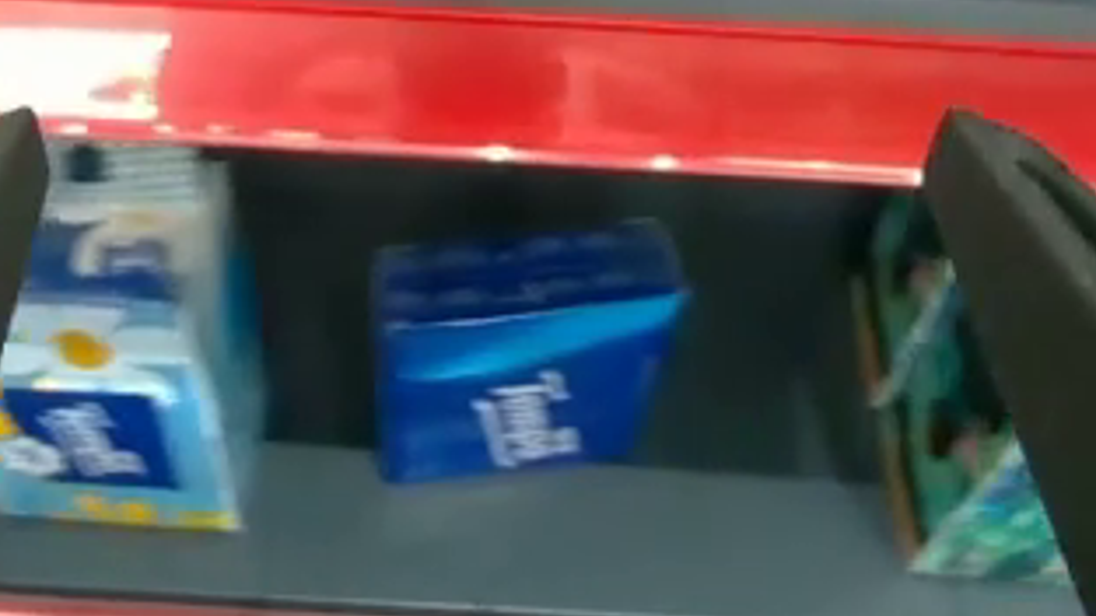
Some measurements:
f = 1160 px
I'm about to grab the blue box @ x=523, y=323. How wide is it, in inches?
About 5.6 in
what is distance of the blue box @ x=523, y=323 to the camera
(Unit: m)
About 0.551 m
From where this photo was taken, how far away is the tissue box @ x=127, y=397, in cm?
About 53.1 cm
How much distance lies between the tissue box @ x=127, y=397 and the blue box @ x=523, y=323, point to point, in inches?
About 7.4 in
